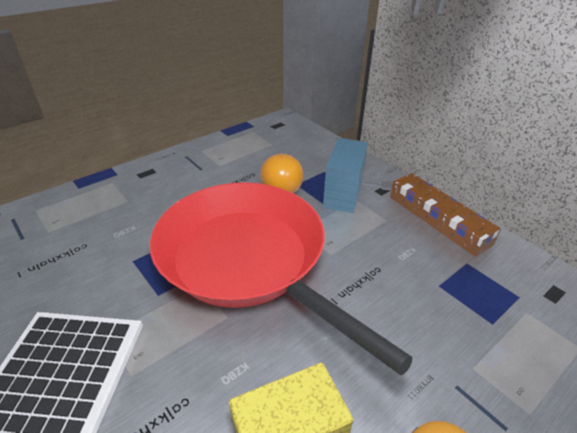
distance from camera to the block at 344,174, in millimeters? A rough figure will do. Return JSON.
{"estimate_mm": 657}
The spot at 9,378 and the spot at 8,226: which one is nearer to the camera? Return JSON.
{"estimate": "spot at 9,378"}
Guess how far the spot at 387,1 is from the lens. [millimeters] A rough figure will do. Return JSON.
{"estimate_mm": 1017}
